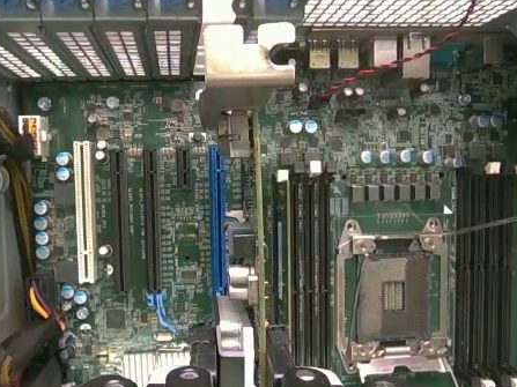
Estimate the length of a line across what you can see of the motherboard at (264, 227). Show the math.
Actual span ~ 28.1 cm
Edges: (35, 215), (469, 238)
Span in the image = sqrt((469 - 35)**2 + (238 - 215)**2) = 435 px
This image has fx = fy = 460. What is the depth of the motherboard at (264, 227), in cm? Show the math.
Depth = focal length * actual span / span in the image = 460 * 28.1 / 435 = 29.7 cm
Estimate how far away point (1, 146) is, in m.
0.216
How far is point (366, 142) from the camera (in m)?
0.294
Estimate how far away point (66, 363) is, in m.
0.288
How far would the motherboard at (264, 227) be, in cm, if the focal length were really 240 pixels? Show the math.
Depth = focal length * actual span / span in the image = 240 * 28.1 / 435 = 15.5 cm
